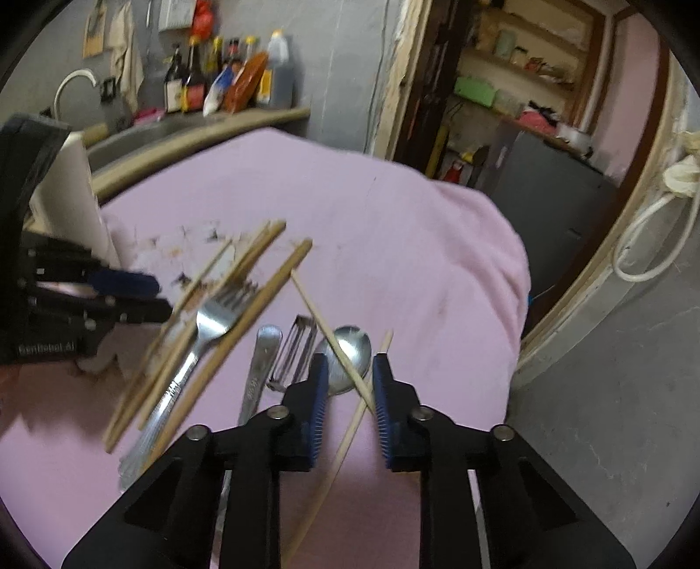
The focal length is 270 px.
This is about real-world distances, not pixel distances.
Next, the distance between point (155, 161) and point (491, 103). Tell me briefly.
Going straight from point (155, 161) to point (491, 103) covers 175.0 centimetres.
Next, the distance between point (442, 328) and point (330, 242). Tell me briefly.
Going straight from point (442, 328) to point (330, 242) covers 12.0 centimetres.
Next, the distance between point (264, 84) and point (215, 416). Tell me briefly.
Going straight from point (264, 84) to point (215, 416) covers 76.2 centimetres.
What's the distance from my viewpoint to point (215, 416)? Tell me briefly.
Looking through the camera, point (215, 416) is about 12.6 centimetres away.
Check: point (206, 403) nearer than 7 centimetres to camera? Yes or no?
no
